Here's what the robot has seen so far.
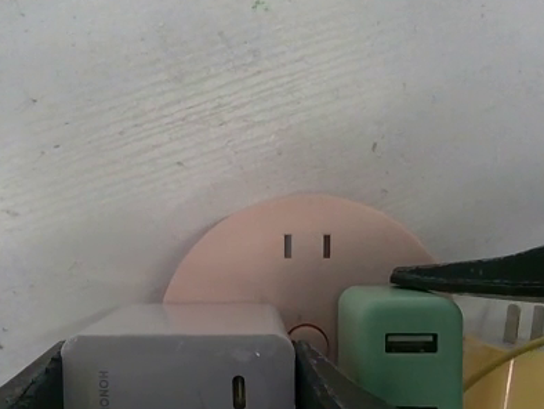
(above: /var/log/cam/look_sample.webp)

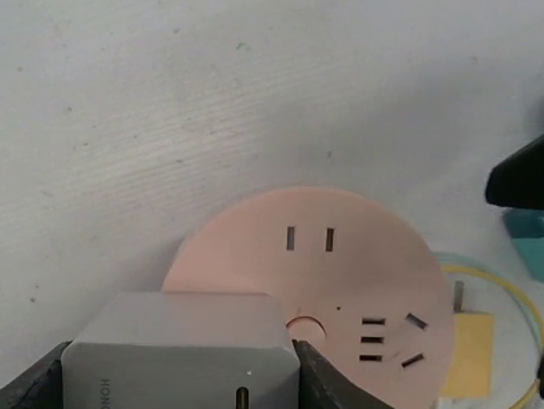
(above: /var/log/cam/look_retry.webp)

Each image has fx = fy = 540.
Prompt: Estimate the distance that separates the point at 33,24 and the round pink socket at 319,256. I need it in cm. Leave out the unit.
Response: 17.4

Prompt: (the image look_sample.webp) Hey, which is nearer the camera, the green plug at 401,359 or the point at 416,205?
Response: green plug at 401,359

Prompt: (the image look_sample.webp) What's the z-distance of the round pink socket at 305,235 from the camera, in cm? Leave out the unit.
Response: 17.8

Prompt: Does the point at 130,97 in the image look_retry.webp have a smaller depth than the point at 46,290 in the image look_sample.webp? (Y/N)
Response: N.

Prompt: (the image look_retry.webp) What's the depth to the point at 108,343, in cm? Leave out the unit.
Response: 11.5

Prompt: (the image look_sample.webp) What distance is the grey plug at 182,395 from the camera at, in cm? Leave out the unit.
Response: 11.6

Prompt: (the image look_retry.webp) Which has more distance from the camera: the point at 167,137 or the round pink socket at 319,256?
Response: point at 167,137

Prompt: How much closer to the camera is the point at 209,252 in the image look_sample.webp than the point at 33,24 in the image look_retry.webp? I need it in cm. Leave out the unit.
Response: 6.8

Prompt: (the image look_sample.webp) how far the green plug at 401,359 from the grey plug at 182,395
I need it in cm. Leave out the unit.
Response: 5.6

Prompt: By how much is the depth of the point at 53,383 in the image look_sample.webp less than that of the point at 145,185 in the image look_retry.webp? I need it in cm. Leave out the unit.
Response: 14.6

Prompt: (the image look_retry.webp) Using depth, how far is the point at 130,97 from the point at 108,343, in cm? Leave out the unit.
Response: 16.6

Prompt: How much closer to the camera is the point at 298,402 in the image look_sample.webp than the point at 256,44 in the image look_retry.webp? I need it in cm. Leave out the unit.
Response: 15.5

